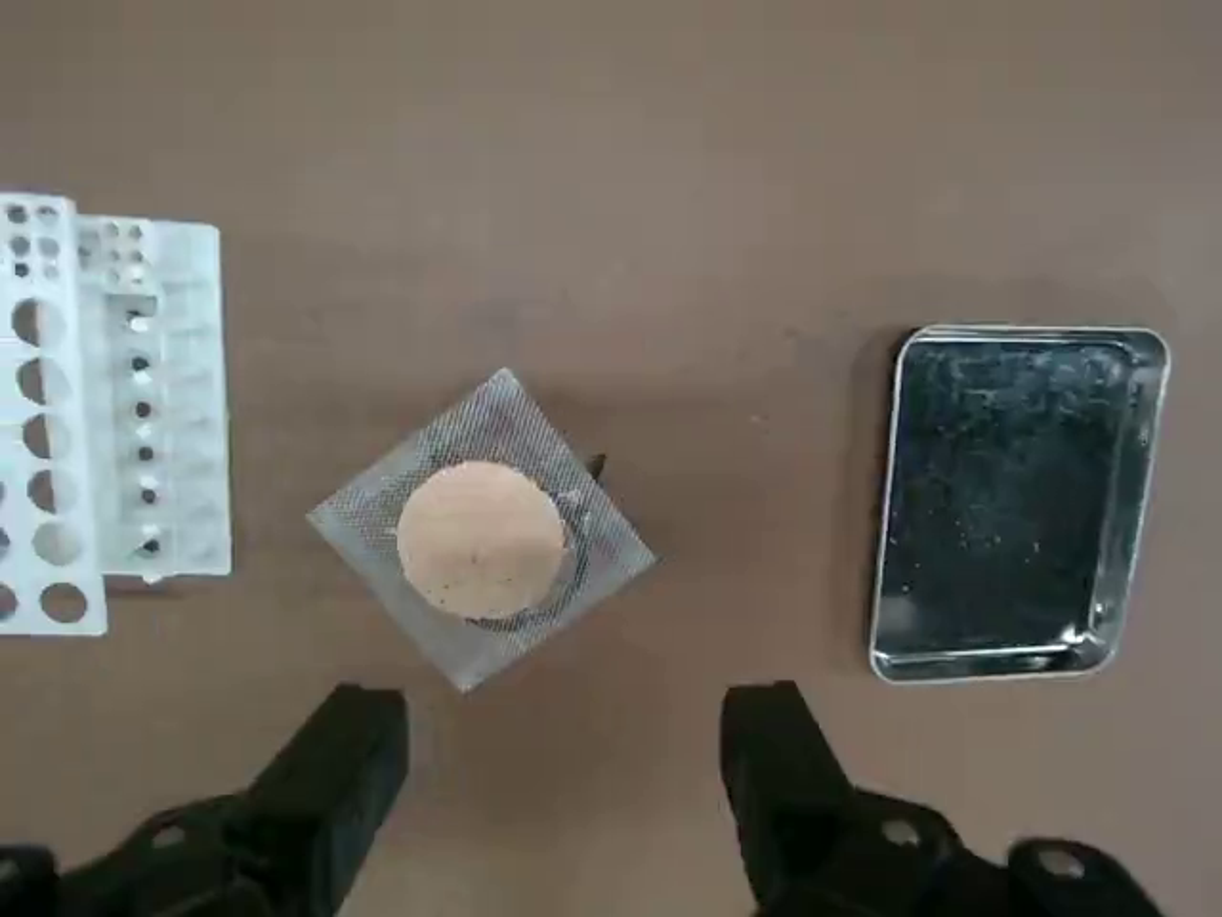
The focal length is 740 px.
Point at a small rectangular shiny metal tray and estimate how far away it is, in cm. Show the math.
Location: (1024, 428)
Endpoints: (1002, 674), (1035, 328)
Size in pixels = sqrt((1035 - 1002)^2 + (674 - 328)^2) = 348 px
Real size: about 26.3 cm
Depth = focal length * real size / size in pixels = 740 * 26.3 / 348 = 55.9 cm
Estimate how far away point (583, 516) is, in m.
0.375
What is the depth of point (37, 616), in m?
0.382
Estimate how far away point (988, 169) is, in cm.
48.9
